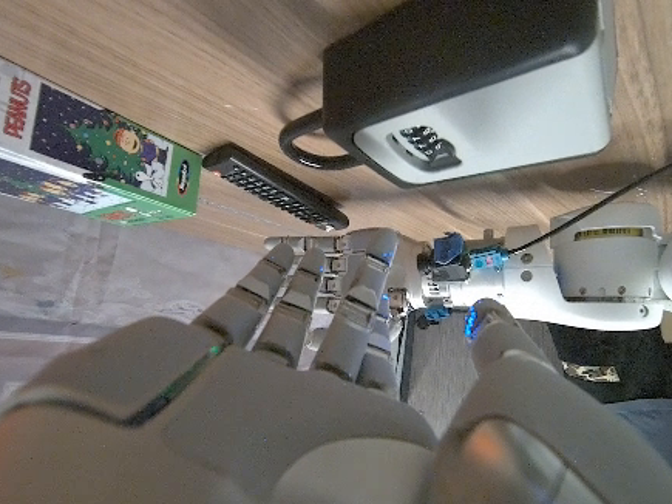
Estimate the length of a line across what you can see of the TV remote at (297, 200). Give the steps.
Physical size: about 17.2 cm
Opposite edges: (210, 151), (345, 227)
Size in the image = sqrt((345 - 210)^2 + (227 - 151)^2) = 155 px
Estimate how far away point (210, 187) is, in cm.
41.7
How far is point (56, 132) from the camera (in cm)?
23.7
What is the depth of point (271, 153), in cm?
30.5
